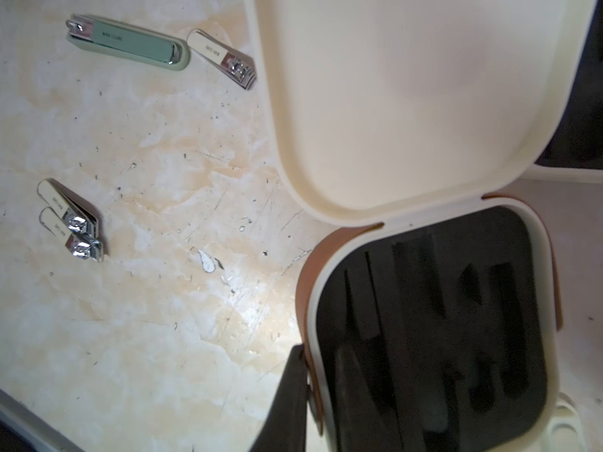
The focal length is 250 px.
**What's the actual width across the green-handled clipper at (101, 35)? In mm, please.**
Approximately 24 millimetres.

